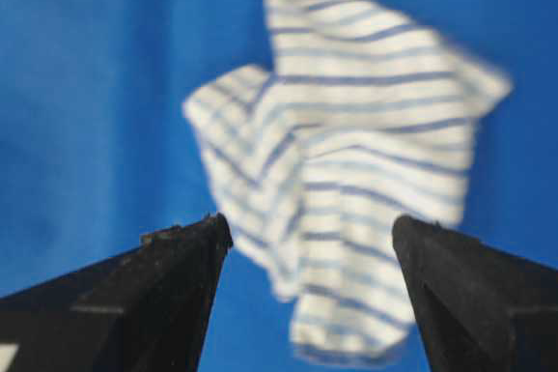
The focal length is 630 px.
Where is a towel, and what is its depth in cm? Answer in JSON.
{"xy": [357, 148], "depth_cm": 32.7}
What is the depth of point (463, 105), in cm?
33.5
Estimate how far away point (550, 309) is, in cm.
8.2
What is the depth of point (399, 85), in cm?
33.0
